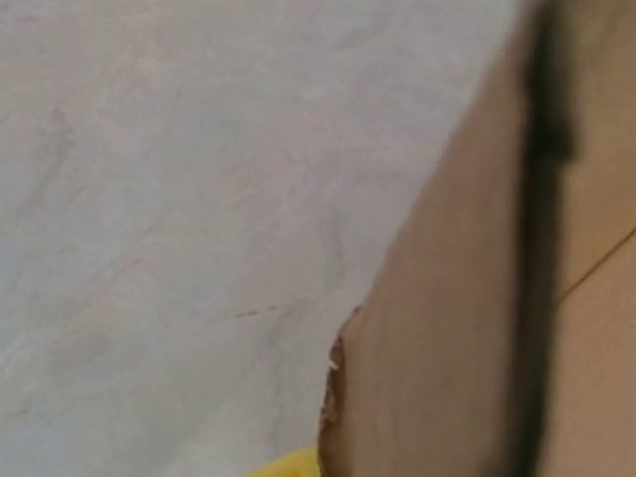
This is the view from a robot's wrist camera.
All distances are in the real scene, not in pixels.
d(the point at (38,410), the point at (92,408)): 1.8 centimetres
less depth (the point at (290,192) vs the point at (168,359)): The point at (168,359)
sensor-to-point at (340,279) distance: 31.2 centimetres
the point at (38,410) depth value: 25.8 centimetres
the point at (97,142) / the point at (340,279) distance: 13.1 centimetres
measured depth of the point at (570,386): 27.0 centimetres
